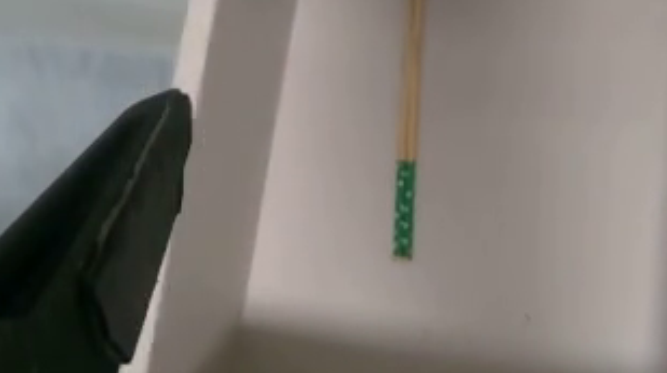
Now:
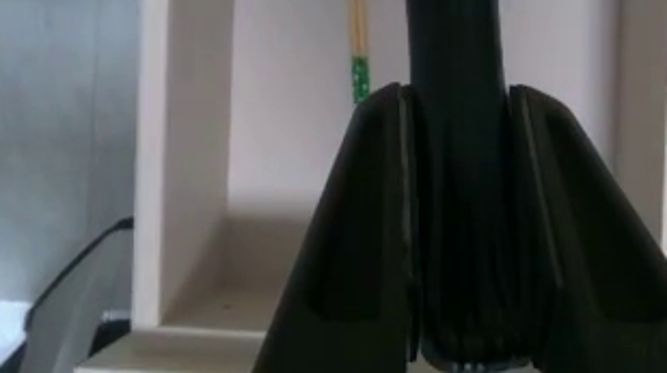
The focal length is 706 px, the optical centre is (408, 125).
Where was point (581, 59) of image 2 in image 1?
[657, 189]
